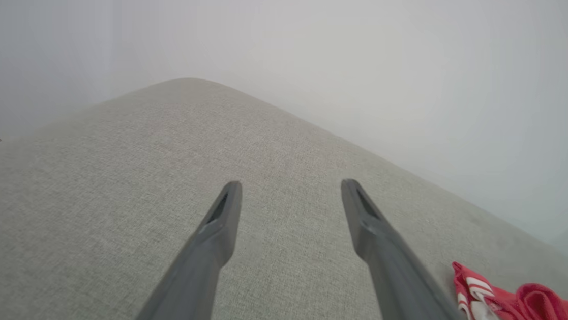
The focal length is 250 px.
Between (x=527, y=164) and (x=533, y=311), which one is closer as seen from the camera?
(x=533, y=311)

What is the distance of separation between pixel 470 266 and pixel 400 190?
0.124 meters

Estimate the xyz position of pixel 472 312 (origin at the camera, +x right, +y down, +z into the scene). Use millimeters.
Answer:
(167, 136, 215)

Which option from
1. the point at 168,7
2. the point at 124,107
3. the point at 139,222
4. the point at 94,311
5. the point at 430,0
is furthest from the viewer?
the point at 168,7

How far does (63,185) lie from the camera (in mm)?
207

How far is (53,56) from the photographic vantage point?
25.35 inches

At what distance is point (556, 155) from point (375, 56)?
0.485 meters

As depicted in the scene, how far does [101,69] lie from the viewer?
0.746 m

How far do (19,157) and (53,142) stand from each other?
30 mm

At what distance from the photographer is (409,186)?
38.6cm

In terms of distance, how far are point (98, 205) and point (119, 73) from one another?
69.2 cm

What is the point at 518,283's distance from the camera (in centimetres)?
28.7

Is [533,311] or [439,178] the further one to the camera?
[439,178]

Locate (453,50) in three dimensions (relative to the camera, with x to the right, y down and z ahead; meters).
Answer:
(0.344, -0.223, 0.479)

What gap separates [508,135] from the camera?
0.535m

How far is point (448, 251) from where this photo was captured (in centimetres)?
28.8

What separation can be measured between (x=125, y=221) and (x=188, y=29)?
0.560 metres

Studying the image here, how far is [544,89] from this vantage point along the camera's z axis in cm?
47.3

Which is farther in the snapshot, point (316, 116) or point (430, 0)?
point (316, 116)

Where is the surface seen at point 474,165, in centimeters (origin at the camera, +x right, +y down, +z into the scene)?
(46.9, 1.5, 59.3)

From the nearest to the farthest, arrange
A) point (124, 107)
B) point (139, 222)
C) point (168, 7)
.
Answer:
point (139, 222) < point (124, 107) < point (168, 7)

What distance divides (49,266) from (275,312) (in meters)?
0.151

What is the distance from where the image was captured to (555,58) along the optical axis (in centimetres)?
44.1
